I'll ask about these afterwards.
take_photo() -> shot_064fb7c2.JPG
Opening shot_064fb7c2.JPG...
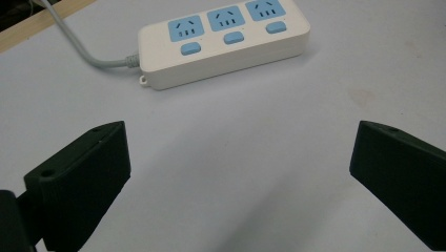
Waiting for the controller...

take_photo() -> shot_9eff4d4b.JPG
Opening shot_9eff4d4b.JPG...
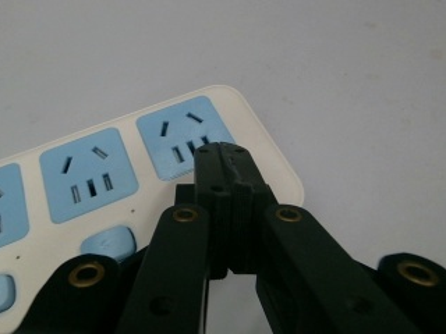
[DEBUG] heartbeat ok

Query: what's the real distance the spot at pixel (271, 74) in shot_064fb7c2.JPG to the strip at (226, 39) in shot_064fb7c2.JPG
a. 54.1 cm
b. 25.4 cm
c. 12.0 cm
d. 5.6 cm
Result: d. 5.6 cm
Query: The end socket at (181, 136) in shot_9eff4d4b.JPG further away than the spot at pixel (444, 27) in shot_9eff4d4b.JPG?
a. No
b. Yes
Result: a. No
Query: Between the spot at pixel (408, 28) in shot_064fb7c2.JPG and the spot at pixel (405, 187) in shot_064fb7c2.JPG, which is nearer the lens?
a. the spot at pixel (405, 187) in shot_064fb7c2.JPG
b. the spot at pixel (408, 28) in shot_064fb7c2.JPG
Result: a. the spot at pixel (405, 187) in shot_064fb7c2.JPG
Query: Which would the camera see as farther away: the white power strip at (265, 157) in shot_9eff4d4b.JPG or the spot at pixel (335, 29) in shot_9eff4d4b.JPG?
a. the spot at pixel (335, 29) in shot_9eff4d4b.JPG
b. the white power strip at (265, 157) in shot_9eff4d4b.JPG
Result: a. the spot at pixel (335, 29) in shot_9eff4d4b.JPG
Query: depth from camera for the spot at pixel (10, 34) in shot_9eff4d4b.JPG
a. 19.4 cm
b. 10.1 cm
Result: a. 19.4 cm
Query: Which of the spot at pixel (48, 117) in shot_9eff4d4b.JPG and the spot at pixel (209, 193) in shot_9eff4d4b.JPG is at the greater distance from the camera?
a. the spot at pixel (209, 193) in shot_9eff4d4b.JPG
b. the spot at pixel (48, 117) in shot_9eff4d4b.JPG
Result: b. the spot at pixel (48, 117) in shot_9eff4d4b.JPG
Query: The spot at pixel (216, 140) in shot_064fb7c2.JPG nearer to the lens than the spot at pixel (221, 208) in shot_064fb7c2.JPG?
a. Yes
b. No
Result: b. No
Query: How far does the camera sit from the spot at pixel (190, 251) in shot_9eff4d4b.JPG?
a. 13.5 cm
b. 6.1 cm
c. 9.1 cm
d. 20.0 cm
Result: b. 6.1 cm
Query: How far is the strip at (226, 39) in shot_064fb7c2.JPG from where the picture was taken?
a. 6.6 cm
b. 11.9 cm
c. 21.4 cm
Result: c. 21.4 cm
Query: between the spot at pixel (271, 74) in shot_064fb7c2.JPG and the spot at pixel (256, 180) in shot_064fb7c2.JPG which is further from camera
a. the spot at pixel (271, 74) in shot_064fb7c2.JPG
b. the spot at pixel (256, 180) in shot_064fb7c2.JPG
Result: a. the spot at pixel (271, 74) in shot_064fb7c2.JPG
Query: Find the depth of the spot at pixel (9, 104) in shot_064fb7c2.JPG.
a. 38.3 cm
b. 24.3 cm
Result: b. 24.3 cm
